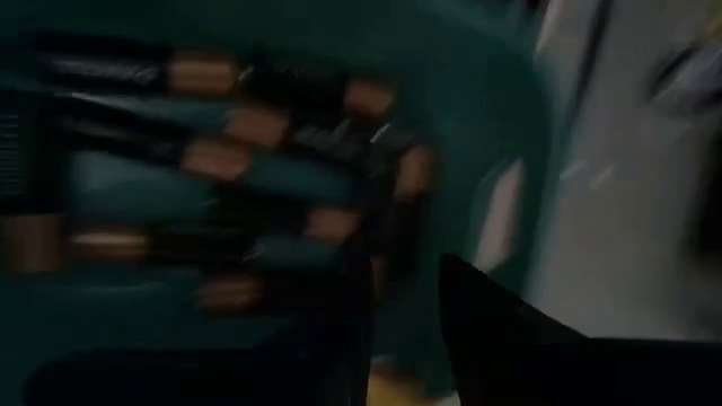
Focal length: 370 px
Question: How far from the camera would you say the batteries located at column 226, row 158 is? I need it in millimetres. No need to be exact. Return JSON.
Answer: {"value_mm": 122}

Question: i need the depth for the spot at column 76, row 31
I need it in millimetres. No need to be exact. Return JSON.
Answer: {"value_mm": 105}

Question: Give the depth of the spot at column 115, row 205 relative to the camera. I need it in millimetres. No need to be exact. Return JSON.
Answer: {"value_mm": 115}

Question: Between the spot at column 360, row 193 and the spot at column 97, row 158, what's closest to the camera? Return JSON.
Answer: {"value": "spot at column 97, row 158"}

Question: As seen in the photo, which lies farther from the camera: the spot at column 483, row 175 or the spot at column 52, row 282? Return JSON.
Answer: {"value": "spot at column 483, row 175"}

